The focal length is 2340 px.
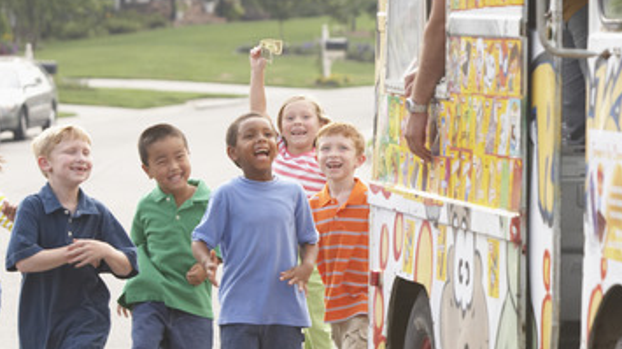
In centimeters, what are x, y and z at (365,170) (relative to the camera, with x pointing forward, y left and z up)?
(2859, -66, 4)

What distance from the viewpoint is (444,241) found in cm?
790

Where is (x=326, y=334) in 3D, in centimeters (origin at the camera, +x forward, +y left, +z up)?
(1062, -7, -72)

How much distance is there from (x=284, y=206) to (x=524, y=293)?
7.92 ft

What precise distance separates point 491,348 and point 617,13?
1.54 m

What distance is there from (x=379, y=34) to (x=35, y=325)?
178 cm

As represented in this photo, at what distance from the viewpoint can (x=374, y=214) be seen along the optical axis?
911 cm

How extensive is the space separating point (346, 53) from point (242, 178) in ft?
190

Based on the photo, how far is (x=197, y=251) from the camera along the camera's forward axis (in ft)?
29.9

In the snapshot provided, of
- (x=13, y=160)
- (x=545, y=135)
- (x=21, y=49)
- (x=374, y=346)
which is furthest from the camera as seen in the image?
(x=21, y=49)

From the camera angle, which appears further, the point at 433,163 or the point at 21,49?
the point at 21,49

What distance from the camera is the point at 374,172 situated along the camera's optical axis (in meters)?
9.16

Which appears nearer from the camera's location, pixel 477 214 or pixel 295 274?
pixel 477 214

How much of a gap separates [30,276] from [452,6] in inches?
97.8

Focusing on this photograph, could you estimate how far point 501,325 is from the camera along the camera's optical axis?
7.20 metres

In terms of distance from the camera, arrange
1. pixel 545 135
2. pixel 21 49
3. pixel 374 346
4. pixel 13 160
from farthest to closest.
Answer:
pixel 21 49 > pixel 13 160 > pixel 374 346 > pixel 545 135

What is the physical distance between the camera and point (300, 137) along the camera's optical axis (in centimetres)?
1074

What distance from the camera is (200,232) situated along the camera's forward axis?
9.14 meters

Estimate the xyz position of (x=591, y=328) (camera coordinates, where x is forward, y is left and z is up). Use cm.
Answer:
(616, -74, -41)

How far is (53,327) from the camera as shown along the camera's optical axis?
9301 millimetres

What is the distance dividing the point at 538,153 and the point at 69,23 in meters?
64.9

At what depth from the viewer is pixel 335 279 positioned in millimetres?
10097
